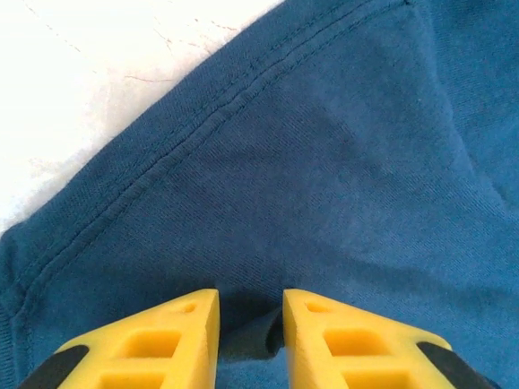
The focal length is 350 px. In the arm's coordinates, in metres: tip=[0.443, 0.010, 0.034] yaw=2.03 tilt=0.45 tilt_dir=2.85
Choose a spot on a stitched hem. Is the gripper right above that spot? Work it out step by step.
Stitched hem: pixel (236, 93)
Where the gripper would land: (251, 308)
Error right in the image ~ -0.001 m
Error up in the image ~ 0.056 m
Image right, in the arm's axes = (cos(yaw), sin(yaw)) = (cos(2.03), sin(2.03)) = (-0.443, 0.896)
Image up, in the arm's axes = (-sin(yaw), cos(yaw)) = (-0.896, -0.443)
Move = error right * image right + error up * image up = -0.001 * (-0.443, 0.896) + 0.056 * (-0.896, -0.443) = (-0.050, -0.026) m
Goal = tip + move = (0.443, 0.010) + (-0.050, -0.026) = (0.393, -0.016) m
Length of the move = sqrt((-0.050)**2 + (-0.026)**2) = 0.056 m
Lined up (within 0.02 m)? 0.056 >= 0.02, so no
